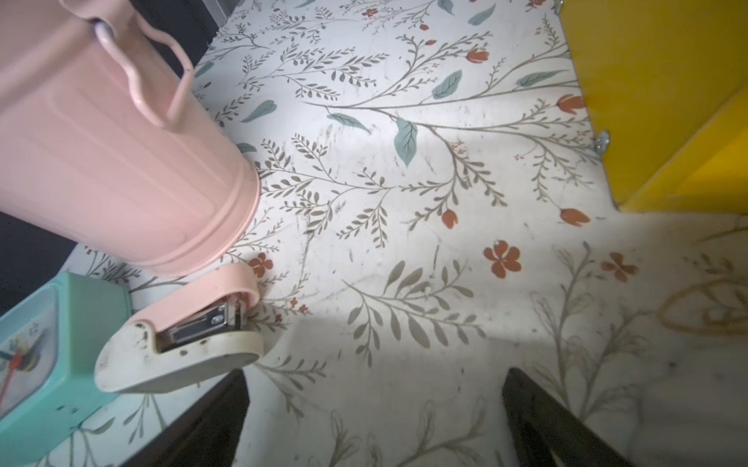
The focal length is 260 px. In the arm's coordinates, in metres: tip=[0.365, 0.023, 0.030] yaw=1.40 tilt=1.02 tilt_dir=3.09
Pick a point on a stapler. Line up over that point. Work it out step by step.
Stapler: pixel (182, 331)
Where the gripper would land: (381, 383)
Gap right in the image ≈ -0.086 m
Gap up in the image ≈ 0.020 m
Image right, in the arm's axes = (cos(yaw), sin(yaw)) = (cos(1.40), sin(1.40)) = (0.170, 0.985)
Image up, in the arm's axes = (-sin(yaw), cos(yaw)) = (-0.985, 0.170)
Move = gap right × image right + gap up × image up = -0.086 × (0.170, 0.985) + 0.020 × (-0.985, 0.170) = (-0.034, -0.081) m
Target = tip + move = (0.365, 0.023) + (-0.034, -0.081) = (0.331, -0.058) m
Distance to move = √((-0.034)² + (-0.081)²) = 0.088 m
Already lined up (within 0.02 m)? 0.088 ≥ 0.02, so no
